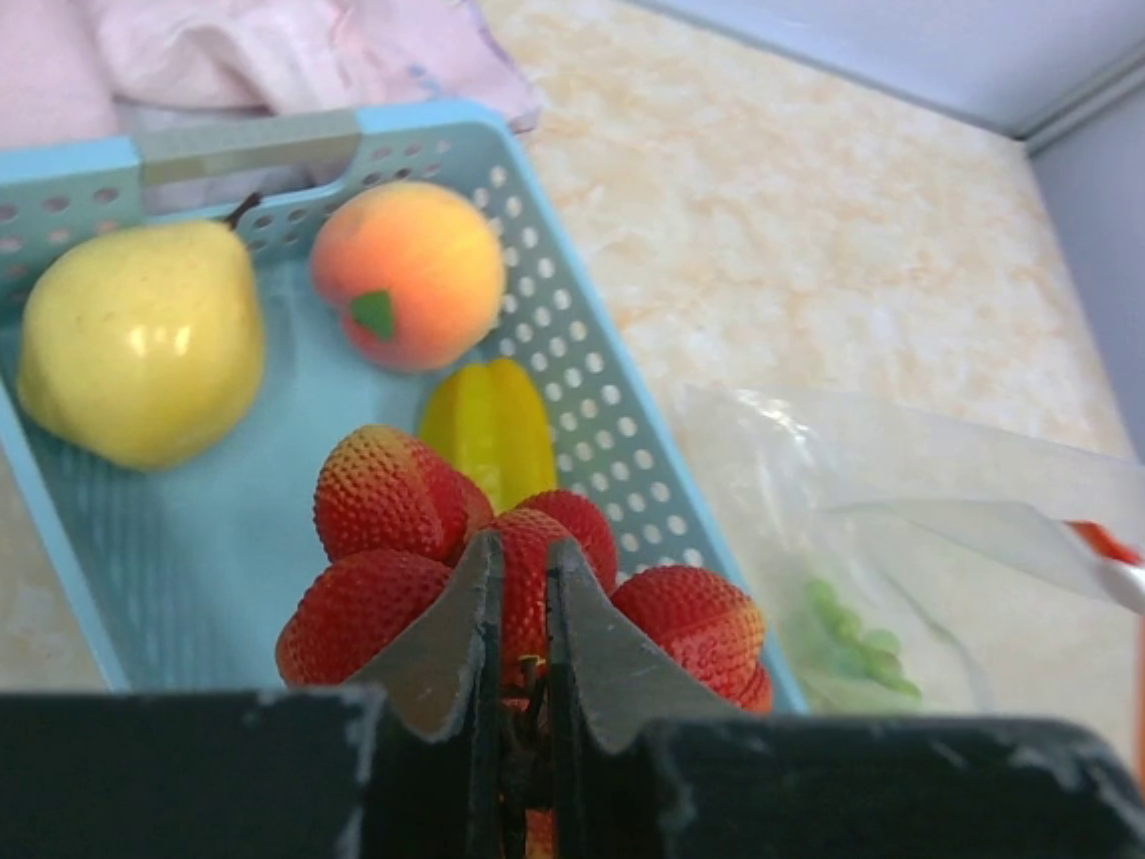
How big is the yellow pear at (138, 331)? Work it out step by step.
True span ≈ 7.8 cm
Opposite edges: (133, 229), (147, 468)
Span in the image = √((147 - 133)² + (468 - 229)²) = 239 px
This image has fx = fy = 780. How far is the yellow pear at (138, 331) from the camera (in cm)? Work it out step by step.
Distance from the camera = focal length × true span / span in the image = 780 × 7.8 / 239 = 25.5 cm
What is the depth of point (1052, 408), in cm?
62.3
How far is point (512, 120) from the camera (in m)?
0.393
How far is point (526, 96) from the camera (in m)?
0.402
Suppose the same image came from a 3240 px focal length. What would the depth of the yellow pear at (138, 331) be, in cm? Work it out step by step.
Distance from the camera = focal length × true span / span in the image = 3240 × 7.8 / 239 = 105.7 cm
